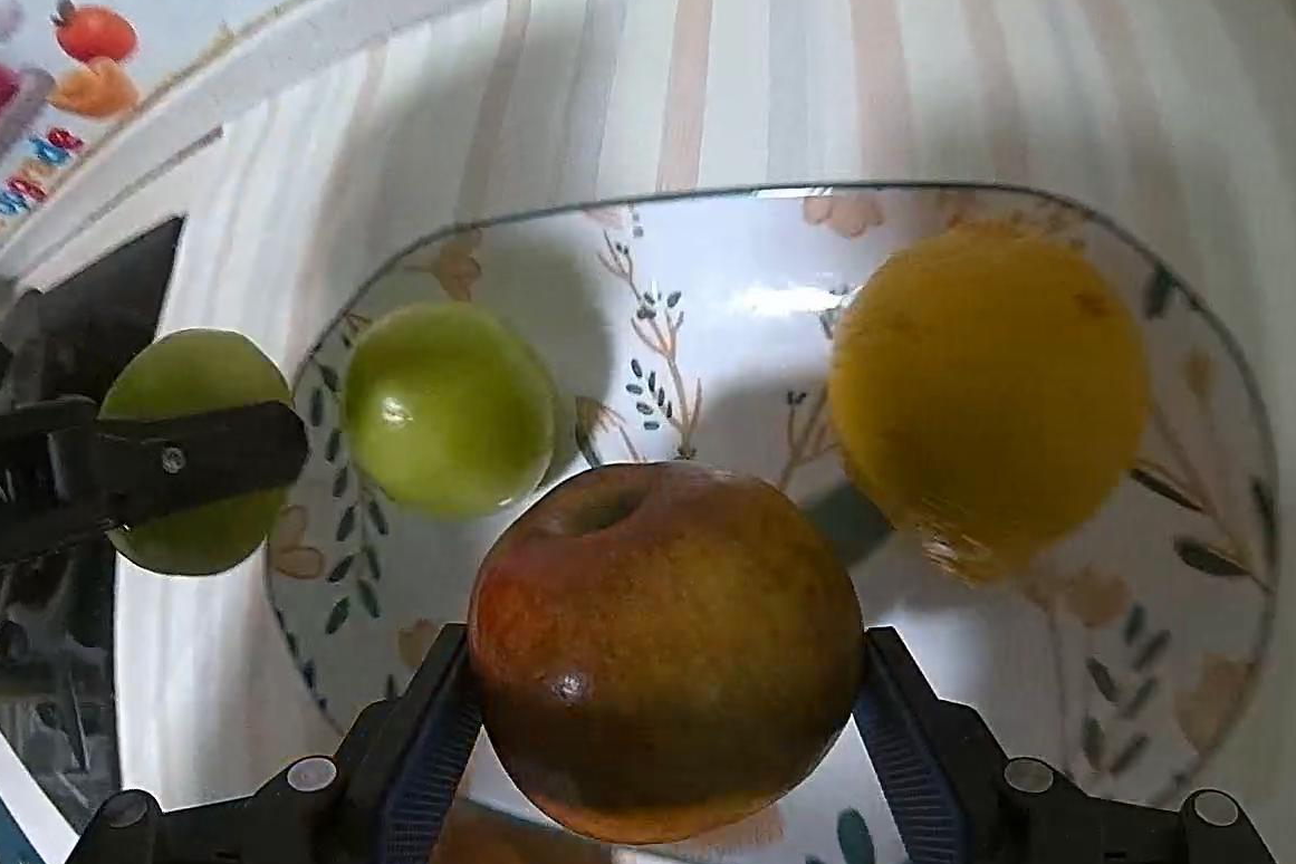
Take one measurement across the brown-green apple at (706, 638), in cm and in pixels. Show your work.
Physical size ≈ 5.7 cm
Edge pixels: (480, 687), (858, 606)
Size in the image = √((858 − 480)² + (687 − 606)²) = 387 px
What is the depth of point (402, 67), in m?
0.261
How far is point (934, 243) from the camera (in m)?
0.110
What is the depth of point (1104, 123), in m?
0.155
